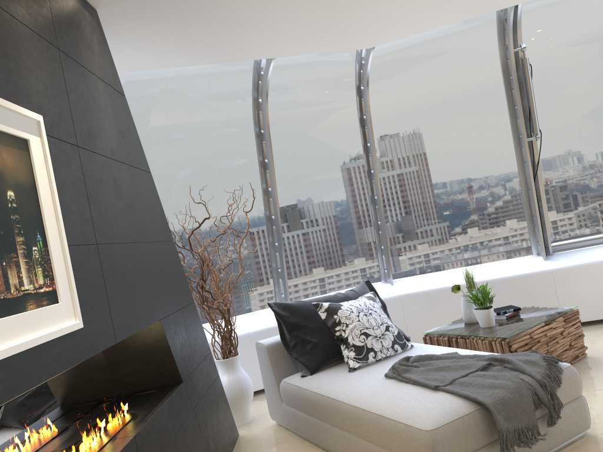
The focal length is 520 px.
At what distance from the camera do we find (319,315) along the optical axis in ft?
13.3

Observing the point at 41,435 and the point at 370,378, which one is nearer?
the point at 41,435

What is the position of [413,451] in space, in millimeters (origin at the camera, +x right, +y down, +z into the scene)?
(559, 1125, 2602)

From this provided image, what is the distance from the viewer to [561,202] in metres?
5.58

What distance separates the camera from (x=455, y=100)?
5.47 m

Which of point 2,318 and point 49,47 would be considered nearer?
point 2,318

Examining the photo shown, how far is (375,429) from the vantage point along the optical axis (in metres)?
2.88

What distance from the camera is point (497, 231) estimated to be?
5800 millimetres

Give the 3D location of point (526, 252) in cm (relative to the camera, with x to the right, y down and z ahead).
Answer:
(251, 29, 581)

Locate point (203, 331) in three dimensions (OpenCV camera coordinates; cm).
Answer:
(-70, 75, 373)

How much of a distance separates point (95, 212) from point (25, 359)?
2.84 ft

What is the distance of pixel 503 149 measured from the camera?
5.52 meters

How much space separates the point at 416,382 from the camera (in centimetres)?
307

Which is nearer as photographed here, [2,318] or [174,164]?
[2,318]

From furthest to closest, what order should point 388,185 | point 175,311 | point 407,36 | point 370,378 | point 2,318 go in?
point 388,185
point 407,36
point 370,378
point 175,311
point 2,318

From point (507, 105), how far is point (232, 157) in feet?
9.43

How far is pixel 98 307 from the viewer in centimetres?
215

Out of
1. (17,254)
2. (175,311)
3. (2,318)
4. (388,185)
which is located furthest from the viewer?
(388,185)

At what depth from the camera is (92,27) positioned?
9.04ft

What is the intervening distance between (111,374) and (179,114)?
2.80m

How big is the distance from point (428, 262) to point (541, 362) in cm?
309

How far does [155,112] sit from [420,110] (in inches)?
107

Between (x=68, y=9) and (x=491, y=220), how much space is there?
4.70 metres
